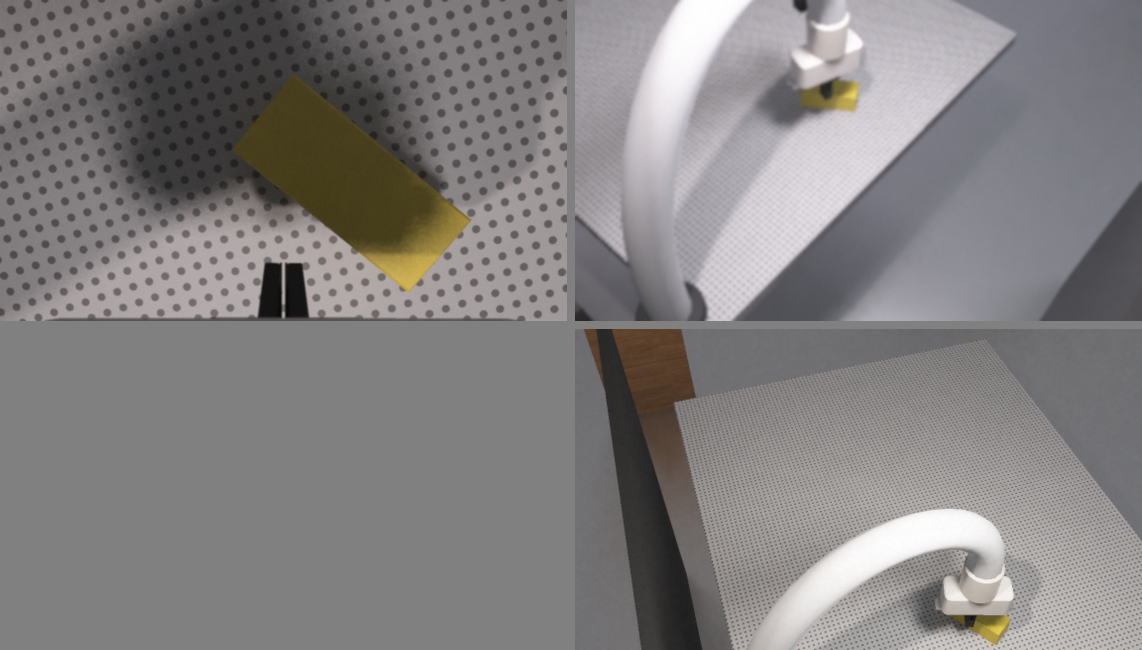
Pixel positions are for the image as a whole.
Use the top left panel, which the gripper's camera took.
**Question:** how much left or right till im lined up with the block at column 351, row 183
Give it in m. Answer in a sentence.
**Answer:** I'd say 0.028 m right.

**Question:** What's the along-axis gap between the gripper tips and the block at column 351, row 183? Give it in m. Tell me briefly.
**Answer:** Approximately 0.025 m.

